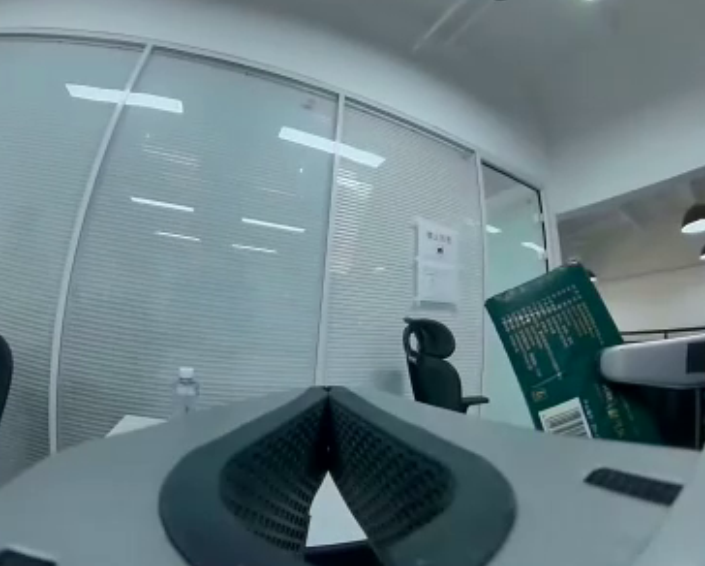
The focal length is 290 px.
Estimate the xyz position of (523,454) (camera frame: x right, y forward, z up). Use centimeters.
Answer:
(5.0, 7.5, -5.1)

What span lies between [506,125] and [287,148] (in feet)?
6.608

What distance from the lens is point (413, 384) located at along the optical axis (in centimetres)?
136.3

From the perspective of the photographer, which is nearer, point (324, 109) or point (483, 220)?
point (324, 109)

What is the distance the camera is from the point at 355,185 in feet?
4.735

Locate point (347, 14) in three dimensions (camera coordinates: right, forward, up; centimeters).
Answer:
(0.7, 155.6, 186.4)

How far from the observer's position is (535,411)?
184 millimetres

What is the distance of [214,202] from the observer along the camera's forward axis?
3.698 ft

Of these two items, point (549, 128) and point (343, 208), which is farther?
point (549, 128)

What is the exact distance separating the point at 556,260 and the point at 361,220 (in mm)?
1922

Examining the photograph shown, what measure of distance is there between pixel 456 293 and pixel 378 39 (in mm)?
1797

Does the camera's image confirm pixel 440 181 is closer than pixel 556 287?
No

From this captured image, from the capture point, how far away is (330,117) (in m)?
1.420

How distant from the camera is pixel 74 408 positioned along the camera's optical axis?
81.2cm

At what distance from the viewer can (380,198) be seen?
4.931ft

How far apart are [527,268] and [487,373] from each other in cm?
90.9

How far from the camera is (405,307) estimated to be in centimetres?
151.1

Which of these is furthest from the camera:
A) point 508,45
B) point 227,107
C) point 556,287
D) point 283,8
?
point 508,45

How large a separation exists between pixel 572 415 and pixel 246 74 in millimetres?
1720

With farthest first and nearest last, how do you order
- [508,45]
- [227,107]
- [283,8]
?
[508,45]
[283,8]
[227,107]

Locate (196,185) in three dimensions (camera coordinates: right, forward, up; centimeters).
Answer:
(-66.4, 109.6, 41.1)

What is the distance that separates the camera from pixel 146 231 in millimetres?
995

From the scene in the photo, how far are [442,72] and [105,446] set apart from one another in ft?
8.512
